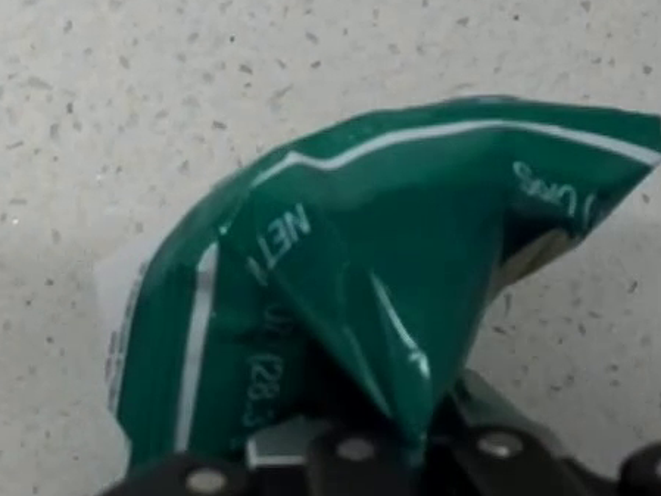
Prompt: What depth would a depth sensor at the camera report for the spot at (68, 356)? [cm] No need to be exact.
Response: Around 29 cm.

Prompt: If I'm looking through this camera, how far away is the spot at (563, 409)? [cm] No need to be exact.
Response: Around 32 cm.

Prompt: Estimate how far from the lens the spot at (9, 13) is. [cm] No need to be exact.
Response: Around 26 cm.

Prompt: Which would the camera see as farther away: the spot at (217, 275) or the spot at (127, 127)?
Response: The spot at (127, 127).

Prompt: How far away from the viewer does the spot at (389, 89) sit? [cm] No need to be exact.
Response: Around 28 cm.

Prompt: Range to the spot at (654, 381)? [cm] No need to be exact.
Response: Around 33 cm.

